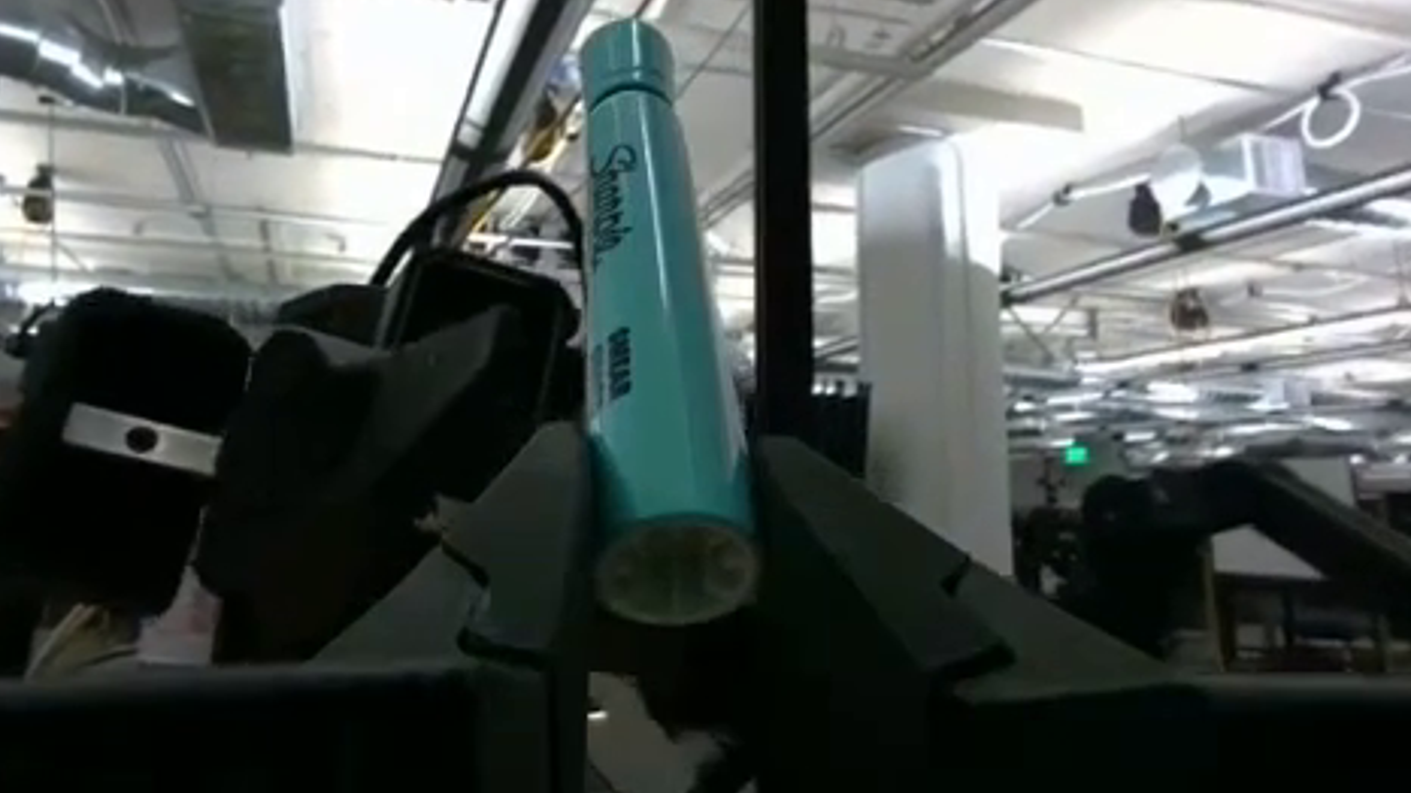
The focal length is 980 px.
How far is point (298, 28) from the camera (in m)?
3.525
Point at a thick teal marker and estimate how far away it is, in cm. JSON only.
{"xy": [679, 567], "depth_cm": 9.6}
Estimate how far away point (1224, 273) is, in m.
5.167
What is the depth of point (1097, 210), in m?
4.879
